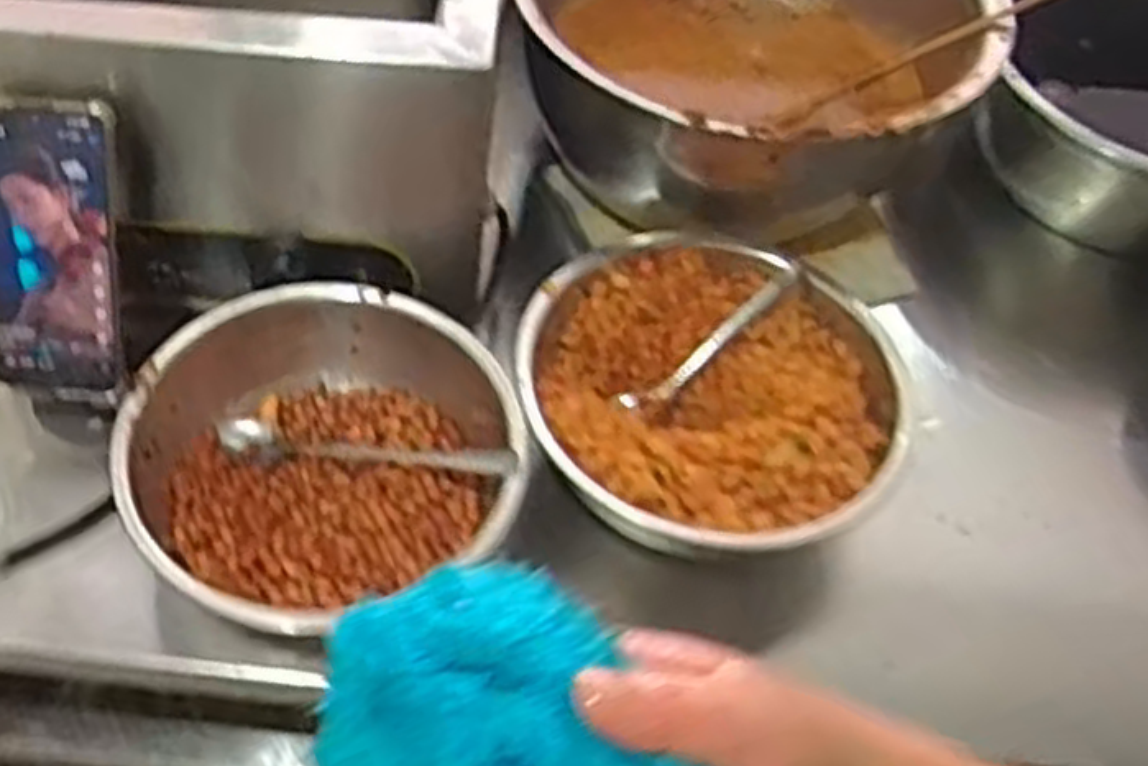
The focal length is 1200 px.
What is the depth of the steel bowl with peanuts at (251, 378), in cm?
68.5
